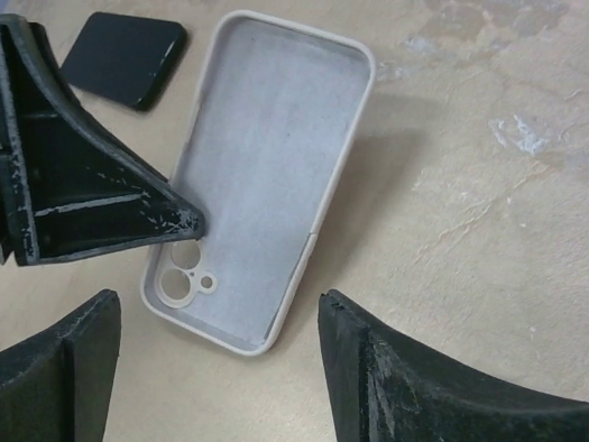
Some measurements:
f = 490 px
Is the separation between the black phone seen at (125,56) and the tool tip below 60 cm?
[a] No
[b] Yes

[b] Yes

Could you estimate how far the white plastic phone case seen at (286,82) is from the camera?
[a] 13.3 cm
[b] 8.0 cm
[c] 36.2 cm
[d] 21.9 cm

[d] 21.9 cm

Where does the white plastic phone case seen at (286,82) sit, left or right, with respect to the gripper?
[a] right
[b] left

[a] right

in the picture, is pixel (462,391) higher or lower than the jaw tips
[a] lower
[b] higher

[a] lower

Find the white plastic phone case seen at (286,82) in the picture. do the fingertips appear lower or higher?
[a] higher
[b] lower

[b] lower

